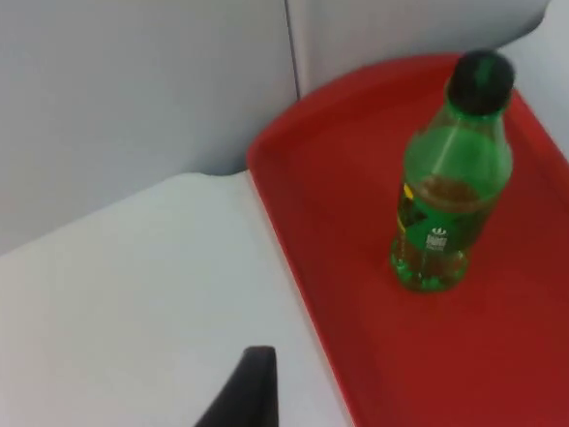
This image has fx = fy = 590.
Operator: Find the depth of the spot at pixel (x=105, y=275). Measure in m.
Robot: 0.53 m
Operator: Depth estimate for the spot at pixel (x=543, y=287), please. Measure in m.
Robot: 0.48 m
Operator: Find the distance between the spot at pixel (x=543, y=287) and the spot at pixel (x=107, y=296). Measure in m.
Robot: 0.36 m
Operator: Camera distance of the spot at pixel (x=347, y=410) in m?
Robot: 0.44 m
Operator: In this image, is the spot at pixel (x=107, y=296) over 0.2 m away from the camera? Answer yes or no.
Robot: yes
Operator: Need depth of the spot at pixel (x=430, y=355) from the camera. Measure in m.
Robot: 0.46 m
